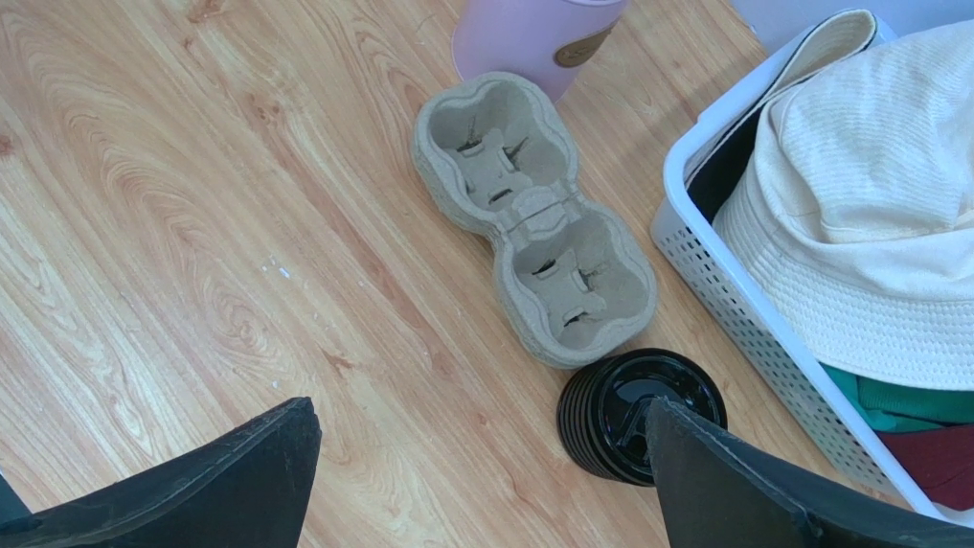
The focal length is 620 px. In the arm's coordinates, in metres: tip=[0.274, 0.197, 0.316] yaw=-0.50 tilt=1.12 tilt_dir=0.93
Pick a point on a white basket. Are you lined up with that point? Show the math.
White basket: pixel (705, 262)
Spot straight below the gripper: (367, 456)
Error right in the image ≈ 0.232 m
Error up in the image ≈ 0.139 m
Image right, in the arm's axes = (cos(yaw), sin(yaw)) = (cos(-0.50), sin(-0.50)) = (0.878, -0.479)
Image up, in the arm's axes = (-sin(yaw), cos(yaw)) = (0.479, 0.878)
Move = error right * image right + error up * image up = 0.232 * (0.878, -0.479) + 0.139 * (0.479, 0.878) = (0.270, 0.011) m
New position = tip + move = (0.274, 0.197) + (0.270, 0.011) = (0.544, 0.208) m
Length of the move = sqrt(0.270^2 + 0.011^2) = 0.270 m
Lined up (within 0.02 m)? 0.270 >= 0.02, so no
